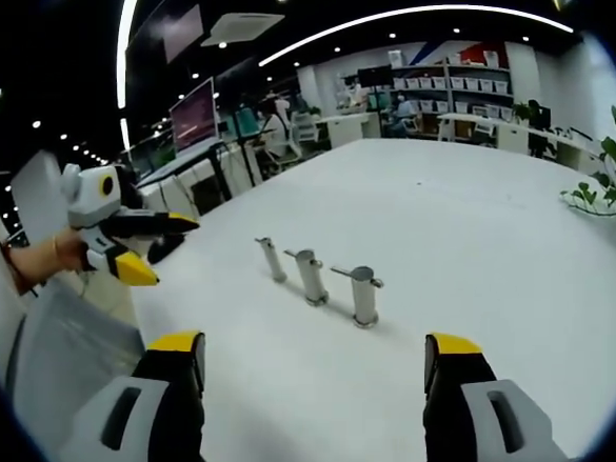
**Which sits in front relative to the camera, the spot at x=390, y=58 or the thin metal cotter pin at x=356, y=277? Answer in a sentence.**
Between the spot at x=390, y=58 and the thin metal cotter pin at x=356, y=277, the lens is nearest to the thin metal cotter pin at x=356, y=277.

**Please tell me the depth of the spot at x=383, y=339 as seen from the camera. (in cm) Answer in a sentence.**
Along the camera's viewing axis, the spot at x=383, y=339 is 18.4 cm out.

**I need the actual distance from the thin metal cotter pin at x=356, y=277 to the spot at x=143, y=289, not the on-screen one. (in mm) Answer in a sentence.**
The straight-line distance between the thin metal cotter pin at x=356, y=277 and the spot at x=143, y=289 is 402 mm.

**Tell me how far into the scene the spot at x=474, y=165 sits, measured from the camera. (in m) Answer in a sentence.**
The distance from the camera to the spot at x=474, y=165 is 0.520 m.

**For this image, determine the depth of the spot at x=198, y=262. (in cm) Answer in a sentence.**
From where the picture was taken, the spot at x=198, y=262 is about 38.0 cm away.

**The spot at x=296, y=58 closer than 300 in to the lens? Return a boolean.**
True

